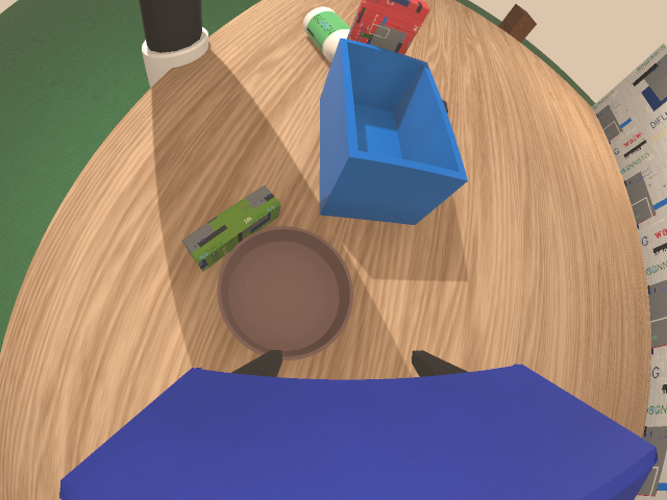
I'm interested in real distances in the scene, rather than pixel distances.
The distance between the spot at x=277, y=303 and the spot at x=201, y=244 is 2.8 inches.
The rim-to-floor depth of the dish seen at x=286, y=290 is 0.6 inches.
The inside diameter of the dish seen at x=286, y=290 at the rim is 3.7 inches.
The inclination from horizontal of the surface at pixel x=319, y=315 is 0 degrees.
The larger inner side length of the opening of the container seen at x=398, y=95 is 5.5 inches.
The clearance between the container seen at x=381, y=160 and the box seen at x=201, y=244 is 1.4 inches.
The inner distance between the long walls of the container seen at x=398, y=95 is 3.2 inches.
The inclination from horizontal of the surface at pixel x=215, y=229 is 0 degrees.
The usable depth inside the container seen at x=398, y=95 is 3.1 inches.
